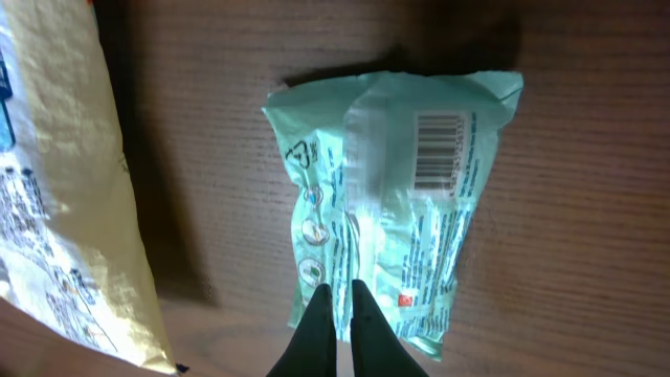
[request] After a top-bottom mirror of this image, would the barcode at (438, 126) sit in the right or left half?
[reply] right
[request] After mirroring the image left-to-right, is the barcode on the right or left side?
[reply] left
